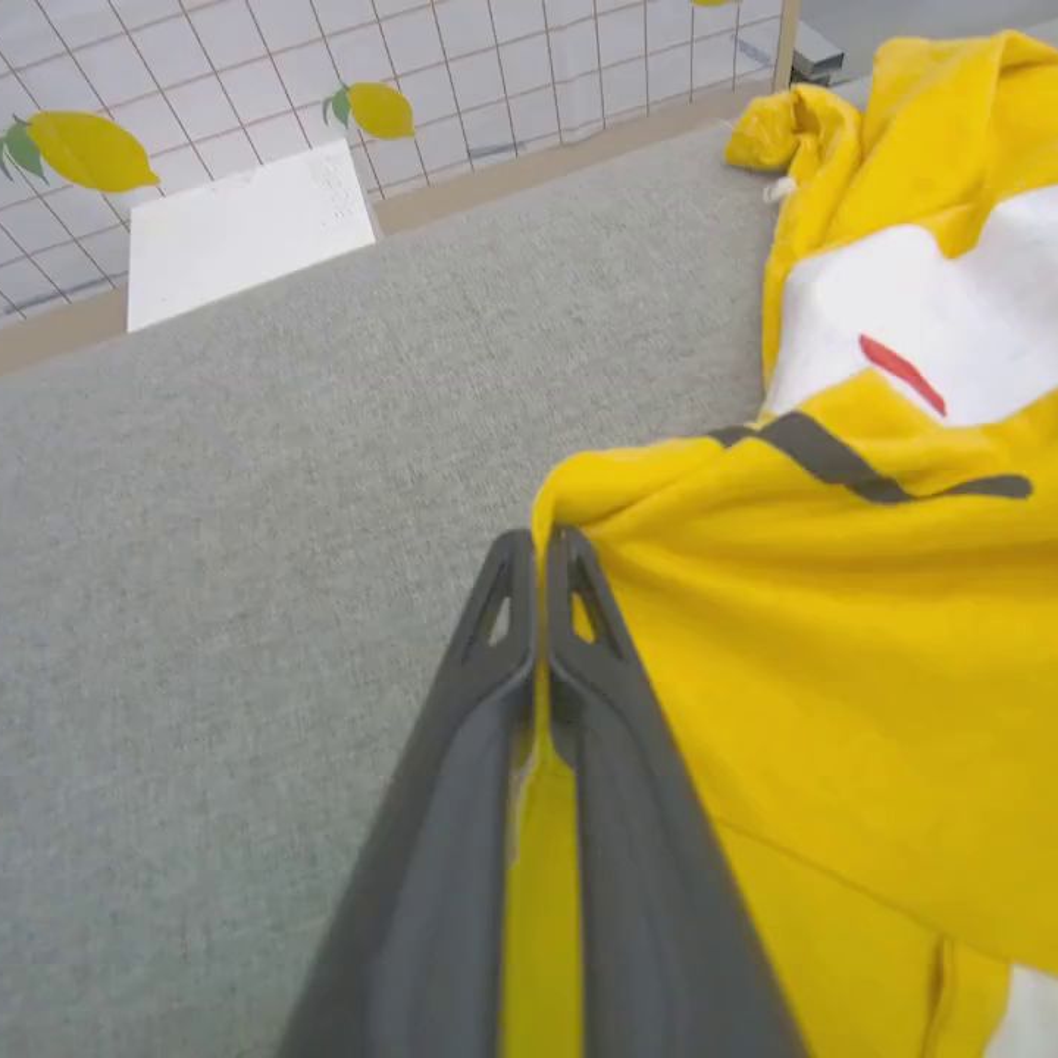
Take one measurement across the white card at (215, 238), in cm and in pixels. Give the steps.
Real span ≈ 21.6 cm
Endpoints: (128, 271), (359, 186)
Span in pixels = √((359 - 128)² + (271 - 186)²) = 246 px
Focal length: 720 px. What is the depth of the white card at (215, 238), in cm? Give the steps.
Depth = focal length × real span / span in pixels = 720 × 21.6 / 246 = 63.2 cm
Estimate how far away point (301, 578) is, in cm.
17.6
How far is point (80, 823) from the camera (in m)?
0.153
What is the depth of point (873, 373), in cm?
14.5
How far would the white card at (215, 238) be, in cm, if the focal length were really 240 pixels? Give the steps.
Depth = focal length × real span / span in pixels = 240 × 21.6 / 246 = 21.1 cm
